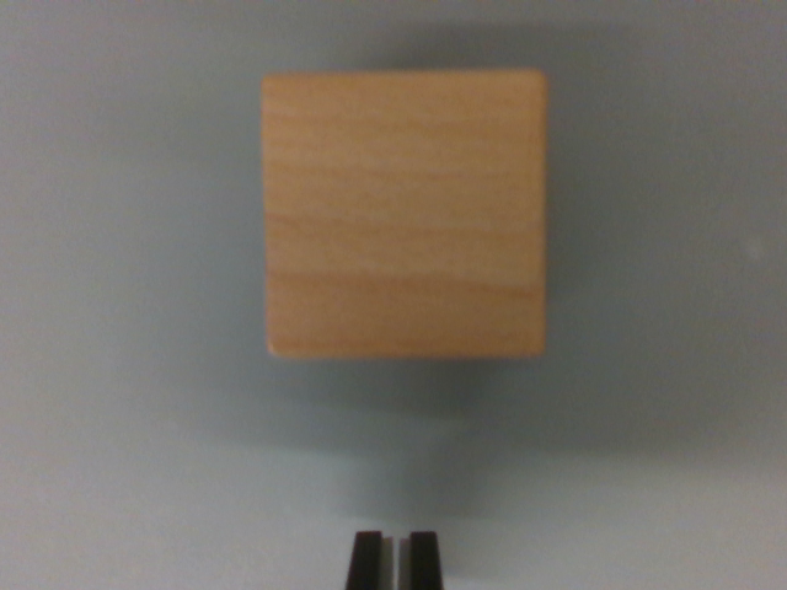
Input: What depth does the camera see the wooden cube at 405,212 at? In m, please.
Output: 0.117 m
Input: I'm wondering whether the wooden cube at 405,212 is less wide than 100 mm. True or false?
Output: true
